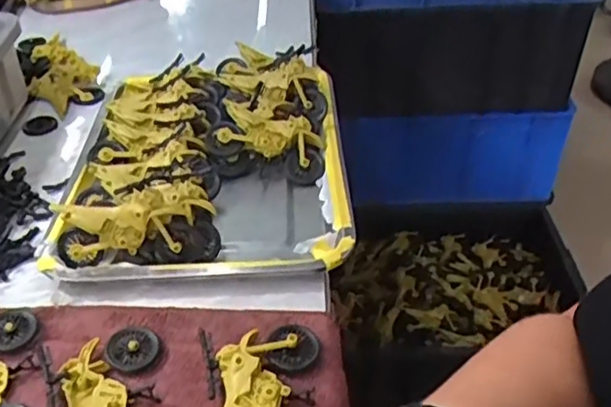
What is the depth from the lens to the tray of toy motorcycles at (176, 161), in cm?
63.5
